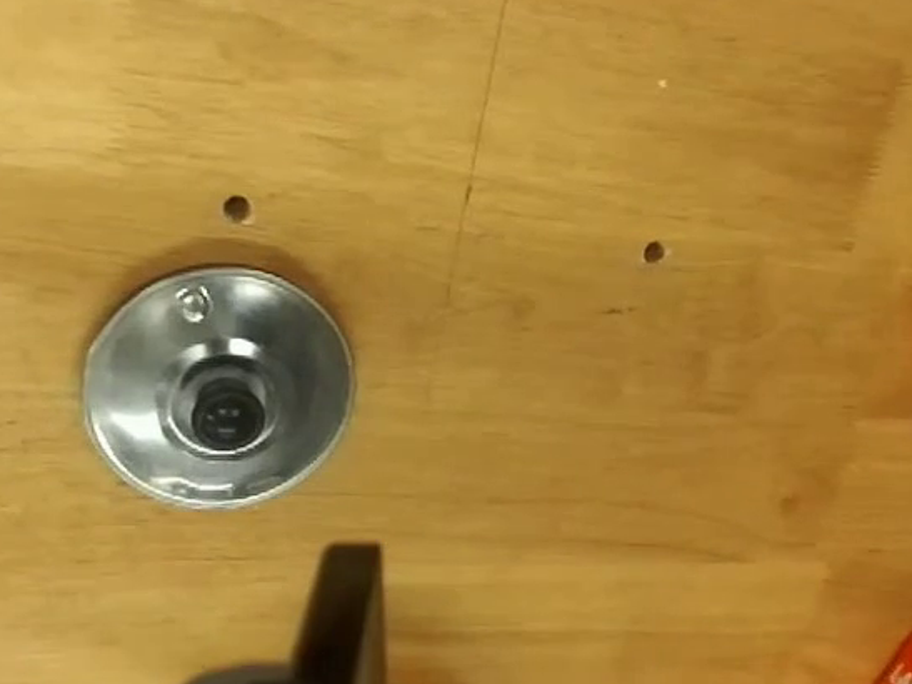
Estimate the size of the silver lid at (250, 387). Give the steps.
True size: about 9.3 cm
Edge pixels: (82, 387), (352, 387)
Apparent size = 352 - 82 = 270 px
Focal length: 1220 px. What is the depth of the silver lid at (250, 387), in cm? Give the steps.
Depth = focal length * true size / apparent size = 1220 * 9.3 / 270 = 42.0 cm
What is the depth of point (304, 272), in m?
0.433
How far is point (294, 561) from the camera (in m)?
0.492
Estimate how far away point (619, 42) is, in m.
0.427
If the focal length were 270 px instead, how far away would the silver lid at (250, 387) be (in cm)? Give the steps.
Depth = focal length * true size / apparent size = 270 * 9.3 / 270 = 9.3 cm
